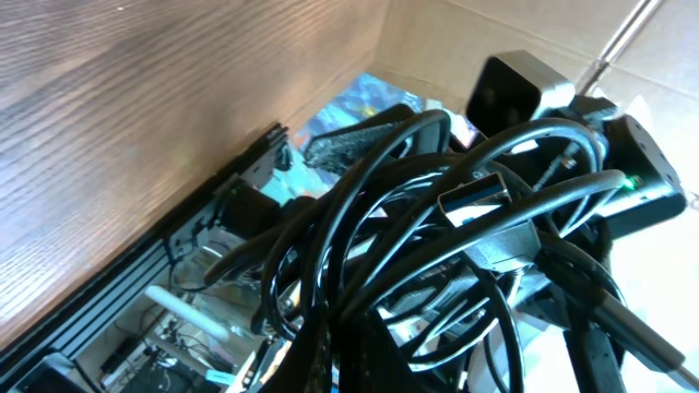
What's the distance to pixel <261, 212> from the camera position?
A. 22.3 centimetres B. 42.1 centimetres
B. 42.1 centimetres
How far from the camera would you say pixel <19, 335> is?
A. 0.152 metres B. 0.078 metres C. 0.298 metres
C. 0.298 metres
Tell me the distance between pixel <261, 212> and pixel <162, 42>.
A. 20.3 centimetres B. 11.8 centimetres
A. 20.3 centimetres
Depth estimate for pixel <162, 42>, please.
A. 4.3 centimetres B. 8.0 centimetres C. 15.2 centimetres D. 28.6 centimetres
D. 28.6 centimetres
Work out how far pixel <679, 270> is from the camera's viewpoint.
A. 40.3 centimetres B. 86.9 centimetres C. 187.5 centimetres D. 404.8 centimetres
B. 86.9 centimetres
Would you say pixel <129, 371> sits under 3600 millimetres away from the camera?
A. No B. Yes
B. Yes
